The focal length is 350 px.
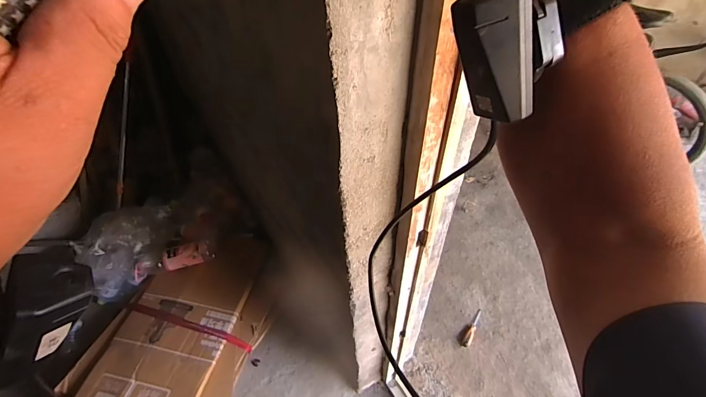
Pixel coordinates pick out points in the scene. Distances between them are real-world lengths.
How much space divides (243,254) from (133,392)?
582 mm

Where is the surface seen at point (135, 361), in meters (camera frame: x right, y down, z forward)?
(-0.764, 0.573, 1.235)

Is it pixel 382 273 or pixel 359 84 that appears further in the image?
pixel 382 273

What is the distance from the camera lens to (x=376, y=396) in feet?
4.381

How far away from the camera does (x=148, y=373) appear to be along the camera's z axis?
1.206 metres

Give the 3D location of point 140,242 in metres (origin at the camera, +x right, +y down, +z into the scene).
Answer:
(-0.911, 0.187, 1.503)

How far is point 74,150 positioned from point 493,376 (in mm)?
1547

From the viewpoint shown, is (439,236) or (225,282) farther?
(225,282)

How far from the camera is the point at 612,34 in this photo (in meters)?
0.181

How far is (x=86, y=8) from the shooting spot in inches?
4.40

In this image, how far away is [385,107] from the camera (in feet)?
1.400

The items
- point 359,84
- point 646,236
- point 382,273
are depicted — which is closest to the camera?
point 646,236

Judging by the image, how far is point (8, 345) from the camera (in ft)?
0.515

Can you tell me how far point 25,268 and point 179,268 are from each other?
0.616 m

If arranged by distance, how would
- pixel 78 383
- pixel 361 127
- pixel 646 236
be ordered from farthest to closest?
pixel 78 383, pixel 361 127, pixel 646 236

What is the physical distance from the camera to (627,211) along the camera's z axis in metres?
0.198

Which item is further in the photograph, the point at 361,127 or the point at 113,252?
the point at 113,252

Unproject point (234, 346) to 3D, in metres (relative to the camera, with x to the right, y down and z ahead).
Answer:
(-0.435, 0.543, 1.291)

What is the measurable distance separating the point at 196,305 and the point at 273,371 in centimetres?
39.4

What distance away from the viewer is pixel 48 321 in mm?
160

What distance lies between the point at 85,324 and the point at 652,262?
1.869 meters

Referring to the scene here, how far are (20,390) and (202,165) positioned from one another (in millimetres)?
1039

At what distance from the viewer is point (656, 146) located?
0.189 meters
